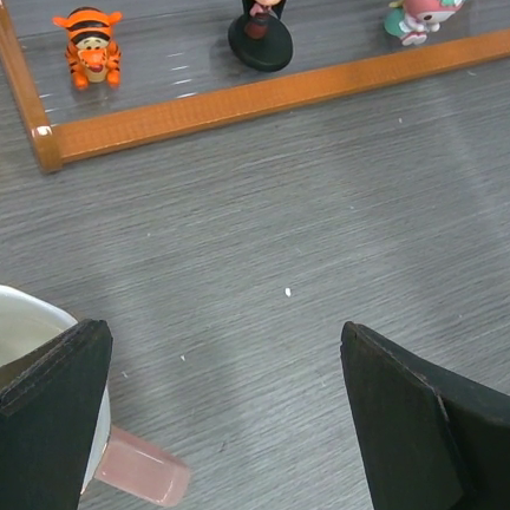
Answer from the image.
**Along the tool's pointing axis, how far past the tip is the orange striped tiger figurine near column 90, row 48?
(1) 108.5cm
(2) 57.6cm
(3) 16.3cm
(4) 30.6cm**
(3) 16.3cm

**Must the jaws be moved left so they line up with the pink-and-white figurine near column 423, row 11?
(1) No
(2) Yes**
(1) No

**Could you tell me how far to the left or right the pink handle near column 143, row 468 is from the fingers?
(1) left 2.9cm
(2) right 2.9cm**
(1) left 2.9cm

**Before grasping the orange striped tiger figurine near column 90, row 48, does the gripper need to go left?
(1) No
(2) Yes**
(2) Yes

**Would the gripper still be short of the pink-and-white figurine near column 423, row 11 after advancing 11cm in the direction it points?
(1) Yes
(2) No**
(1) Yes

